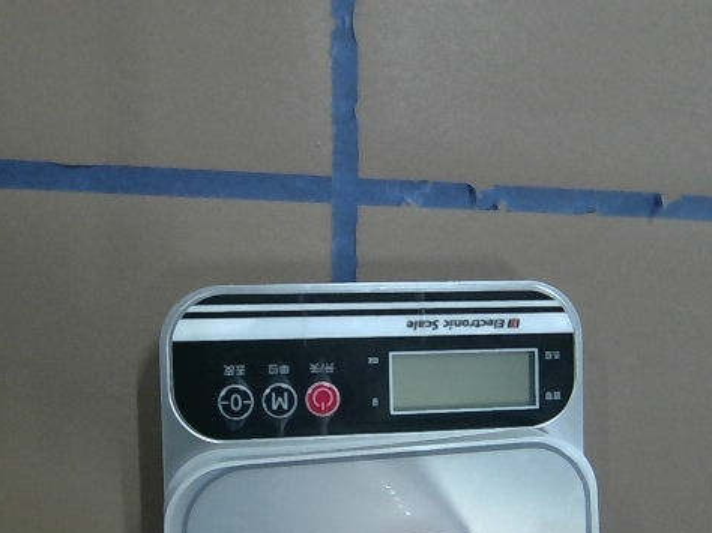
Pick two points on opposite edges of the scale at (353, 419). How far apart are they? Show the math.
True size ~ 14.4 cm
Edge pixels: (166, 506), (595, 494)
Size in pixels = sqrt((595 - 166)**2 + (506 - 494)**2) = 429 px
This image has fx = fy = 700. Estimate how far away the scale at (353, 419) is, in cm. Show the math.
Distance = focal length * true size / size in pixels = 700 * 14.4 / 429 = 23.5 cm
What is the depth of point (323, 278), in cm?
25.5
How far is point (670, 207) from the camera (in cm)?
27.6
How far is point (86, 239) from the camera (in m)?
0.241
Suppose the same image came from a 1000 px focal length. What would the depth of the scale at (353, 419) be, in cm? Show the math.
Distance = focal length * true size / size in pixels = 1000 * 14.4 / 429 = 33.6 cm
